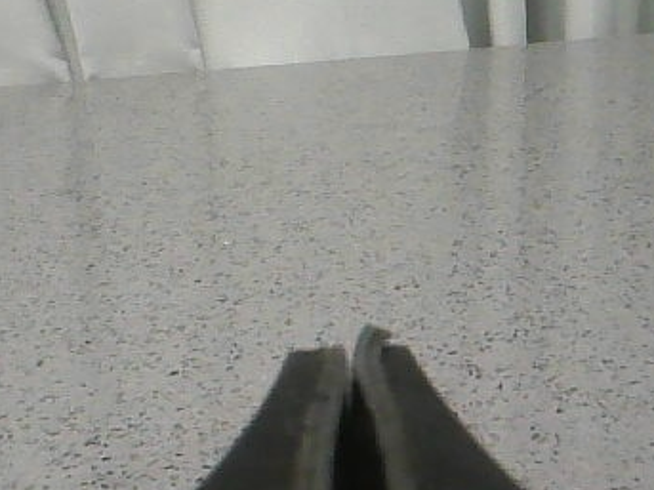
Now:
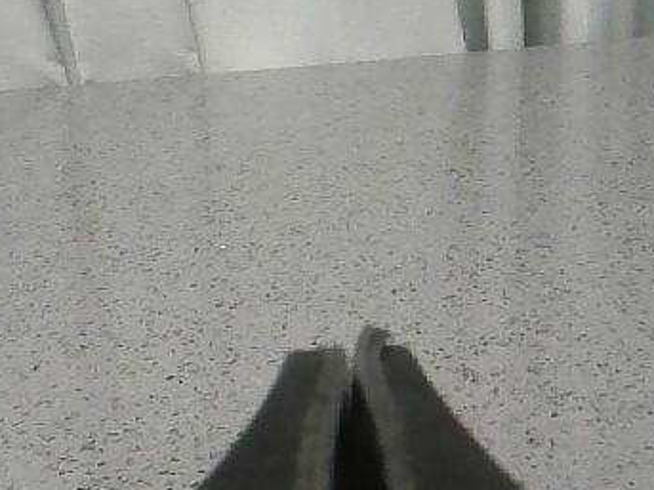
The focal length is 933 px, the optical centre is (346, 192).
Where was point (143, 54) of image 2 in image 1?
[146, 50]
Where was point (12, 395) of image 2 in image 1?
[16, 390]
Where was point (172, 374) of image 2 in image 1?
[176, 370]
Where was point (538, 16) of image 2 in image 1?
[541, 12]
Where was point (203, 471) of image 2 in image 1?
[207, 467]
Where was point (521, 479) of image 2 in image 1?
[525, 475]
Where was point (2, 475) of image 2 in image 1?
[7, 470]
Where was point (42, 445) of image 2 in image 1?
[47, 440]
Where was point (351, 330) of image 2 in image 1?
[354, 327]
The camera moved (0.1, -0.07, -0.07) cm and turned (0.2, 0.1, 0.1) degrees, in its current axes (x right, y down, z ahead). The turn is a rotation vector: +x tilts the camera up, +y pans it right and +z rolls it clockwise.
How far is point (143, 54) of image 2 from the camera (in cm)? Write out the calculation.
Match in image 1: (146, 50)
Lens distortion: small
Corrected for the turn = (146, 50) rotated by (-0.2, -0.1, -0.1) degrees = (144, 54)
Shift in x = 144 - 143 = 1 px, too small to triangulate
Estimated depth ~ 67.6 cm
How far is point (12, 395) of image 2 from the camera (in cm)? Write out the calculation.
Match in image 1: (16, 390)
Lens distortion: small
Corrected for the turn = (16, 390) rotated by (-0.2, -0.1, -0.1) degrees = (14, 394)
Shift in x = 14 - 12 = 2 px, too small to triangulate
Estimated depth ~ 29.9 cm
